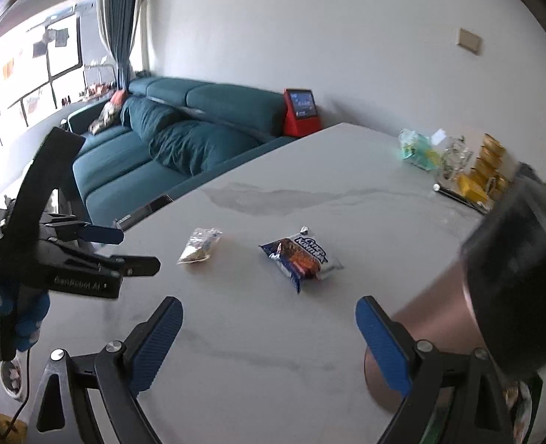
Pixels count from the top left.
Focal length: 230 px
Determine the distance from the pale packet at <199, 246> to the blue packet at <300, 259>. Give it in cm. 13.5 centimeters.
Which of these two is further from the camera: the blue packet at <300, 259>, pixel <165, 182>? Pixel <165, 182>.
Compare the depth of pixel <229, 337> and pixel <159, 250>. Which is farther? Pixel <159, 250>.
Now determine: pixel <303, 64> or the pale packet at <199, 246>, which is farther from the camera? Pixel <303, 64>.
